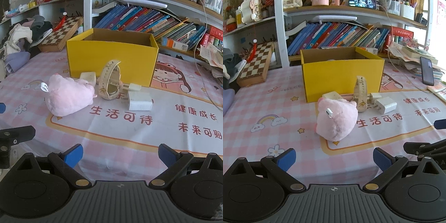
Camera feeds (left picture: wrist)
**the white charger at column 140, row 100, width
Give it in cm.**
5.2

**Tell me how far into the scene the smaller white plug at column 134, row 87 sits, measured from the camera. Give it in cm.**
30.2

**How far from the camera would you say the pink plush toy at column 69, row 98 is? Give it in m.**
0.221

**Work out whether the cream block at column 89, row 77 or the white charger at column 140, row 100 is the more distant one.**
cream block

